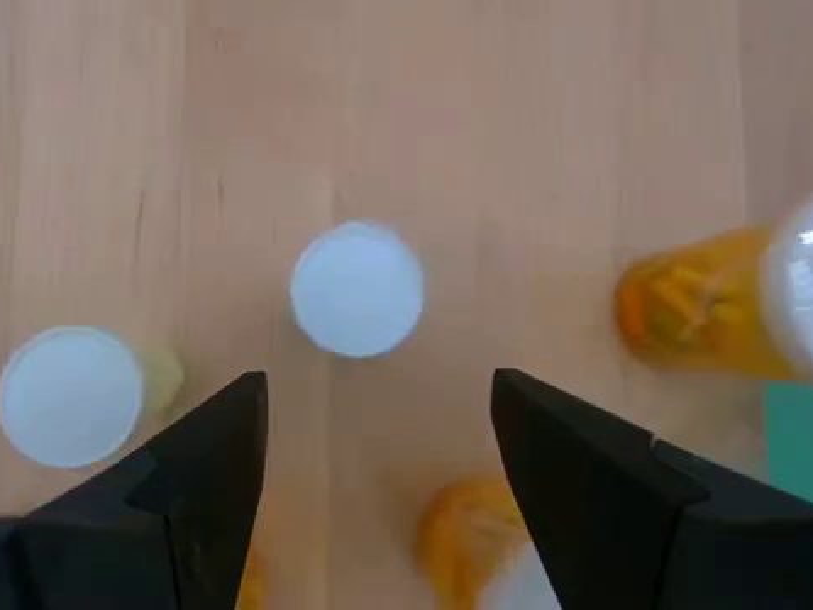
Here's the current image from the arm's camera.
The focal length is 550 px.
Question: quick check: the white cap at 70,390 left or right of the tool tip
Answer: Left.

